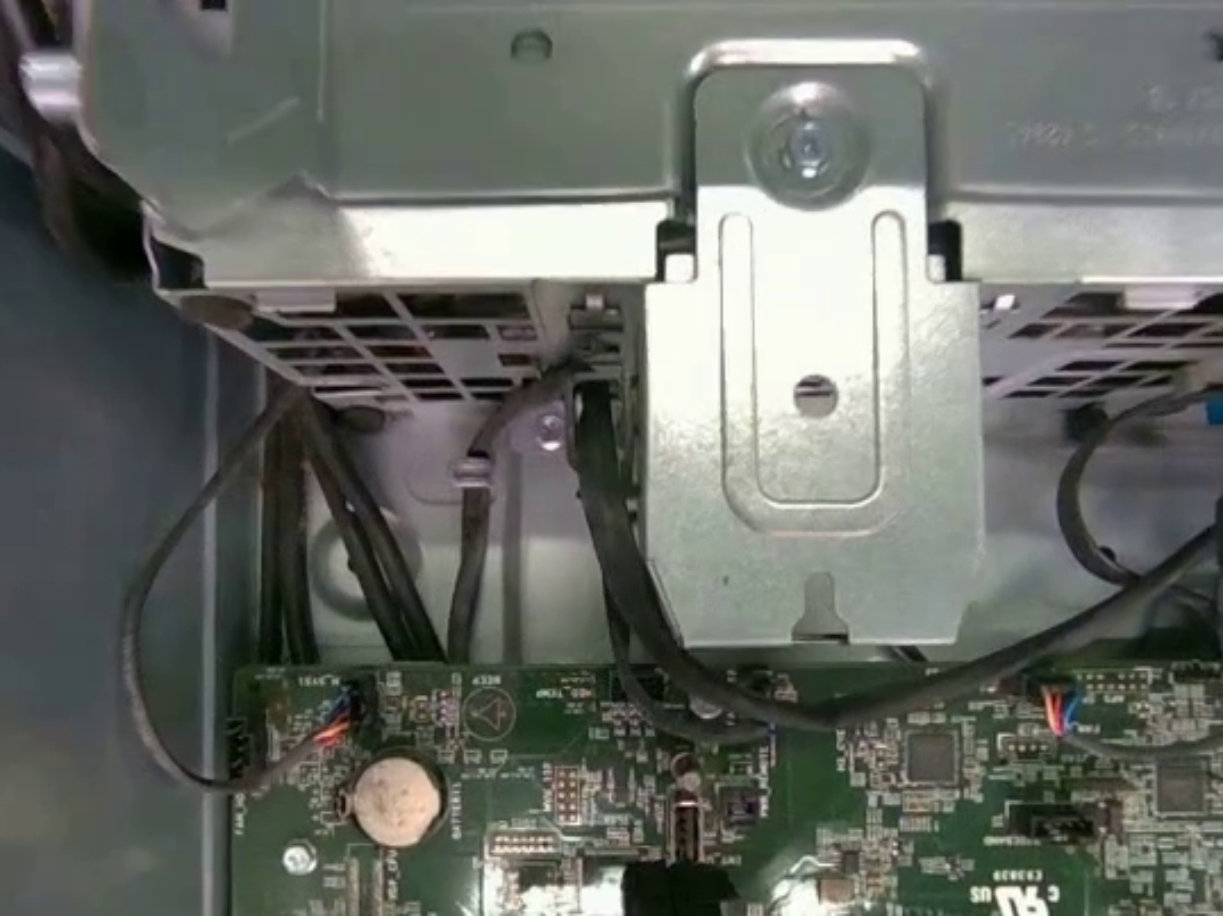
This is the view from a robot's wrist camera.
1. how wide the coin battery at (394, 803) is?
0.020 m.
2. how far between the metal drive cage at (810, 453) and the coin battery at (394, 803)
0.128 m.
